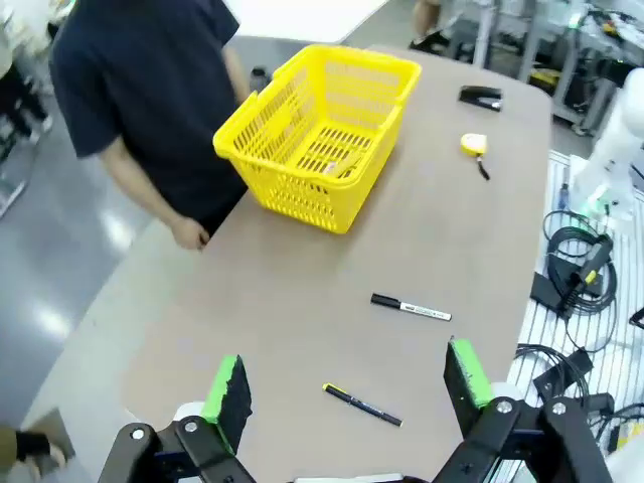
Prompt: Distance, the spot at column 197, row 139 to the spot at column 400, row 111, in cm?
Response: Estimated: 43.5 centimeters.

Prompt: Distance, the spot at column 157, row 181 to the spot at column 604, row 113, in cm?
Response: Estimated: 270.1 centimeters.

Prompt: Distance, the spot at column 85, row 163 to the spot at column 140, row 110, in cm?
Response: Estimated: 222.3 centimeters.

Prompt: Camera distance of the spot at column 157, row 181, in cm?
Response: Roughly 79.7 centimeters.

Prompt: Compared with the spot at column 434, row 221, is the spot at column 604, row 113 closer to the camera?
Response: Nope

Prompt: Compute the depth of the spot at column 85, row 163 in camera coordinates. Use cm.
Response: It's roughly 230.9 centimeters from the lens.

